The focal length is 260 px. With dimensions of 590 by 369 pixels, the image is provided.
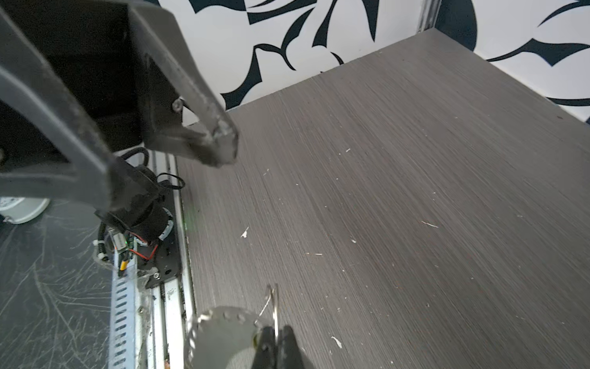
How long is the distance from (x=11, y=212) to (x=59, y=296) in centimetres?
22.0

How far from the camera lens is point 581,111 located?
520mm

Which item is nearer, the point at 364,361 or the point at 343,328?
the point at 364,361

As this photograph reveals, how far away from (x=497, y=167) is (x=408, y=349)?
0.316 m

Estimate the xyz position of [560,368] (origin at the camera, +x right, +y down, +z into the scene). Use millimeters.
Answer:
(291, 189, 310)

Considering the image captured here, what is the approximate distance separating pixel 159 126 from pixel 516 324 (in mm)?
434

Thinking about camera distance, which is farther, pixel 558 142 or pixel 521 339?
pixel 558 142

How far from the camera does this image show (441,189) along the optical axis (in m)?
0.449

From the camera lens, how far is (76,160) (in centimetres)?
7.3

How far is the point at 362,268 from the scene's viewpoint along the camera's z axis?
0.391 meters

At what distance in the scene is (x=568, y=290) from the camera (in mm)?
352

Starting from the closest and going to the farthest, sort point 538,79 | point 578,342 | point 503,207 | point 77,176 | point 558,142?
point 77,176 < point 578,342 < point 503,207 < point 558,142 < point 538,79

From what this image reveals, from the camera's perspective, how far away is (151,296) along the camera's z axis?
15.60 inches

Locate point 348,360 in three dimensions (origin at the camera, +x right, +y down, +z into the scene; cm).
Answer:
(6.5, 20.5, 33.0)

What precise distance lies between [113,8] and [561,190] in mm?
578

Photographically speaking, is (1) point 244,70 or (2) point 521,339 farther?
(1) point 244,70

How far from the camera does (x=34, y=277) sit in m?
0.434

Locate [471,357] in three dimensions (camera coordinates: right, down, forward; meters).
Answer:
(0.204, 0.189, 0.321)

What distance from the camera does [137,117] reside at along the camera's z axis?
14.0cm

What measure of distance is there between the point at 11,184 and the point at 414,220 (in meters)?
0.444

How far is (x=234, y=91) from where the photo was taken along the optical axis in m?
0.692

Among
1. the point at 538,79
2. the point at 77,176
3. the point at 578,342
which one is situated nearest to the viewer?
the point at 77,176

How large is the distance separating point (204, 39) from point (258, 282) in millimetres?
497
